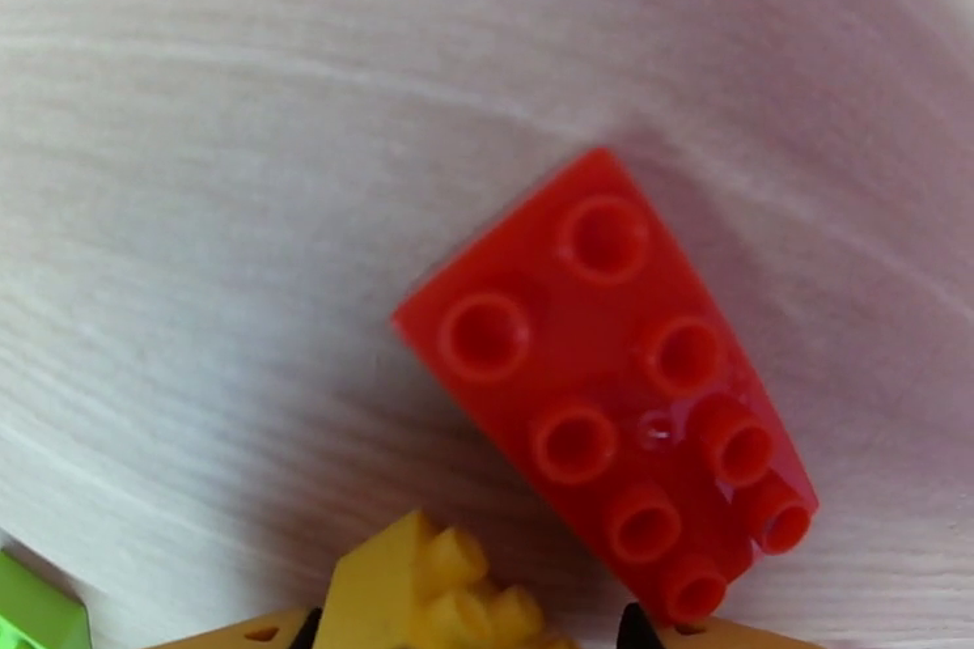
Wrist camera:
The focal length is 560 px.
If the image is read out row by row starting from the top, is the red brick seen at 608,380 reached before the yellow brick seen at 431,623? -> Yes.
Interpolating halfway from the yellow brick seen at 431,623 toward the red brick seen at 608,380, is the new point to the right or left of where you started? -> Right.
Reading this image like a line of Arabic text, which would you reach first, the red brick seen at 608,380 or the yellow brick seen at 431,623? -> The red brick.
Which is safer from a crop that removes the top part of the photo, the yellow brick seen at 431,623 or the red brick seen at 608,380? -> The yellow brick.
